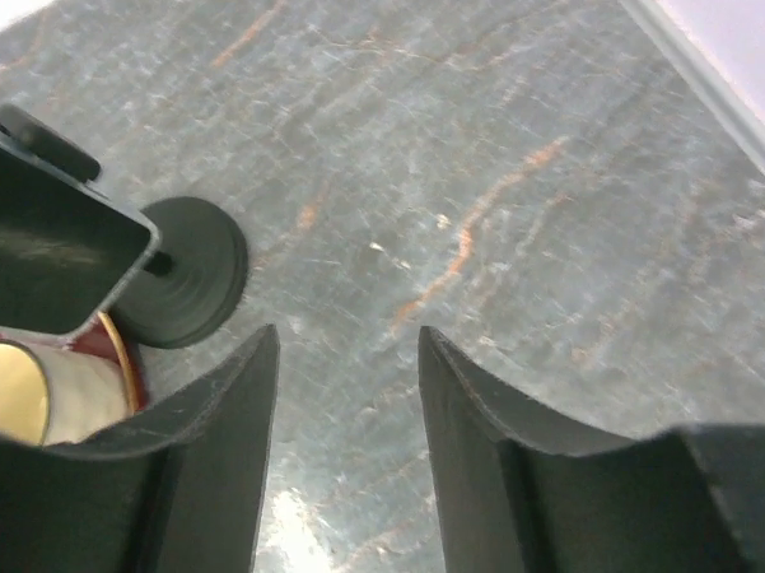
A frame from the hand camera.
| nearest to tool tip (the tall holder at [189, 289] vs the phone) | phone |
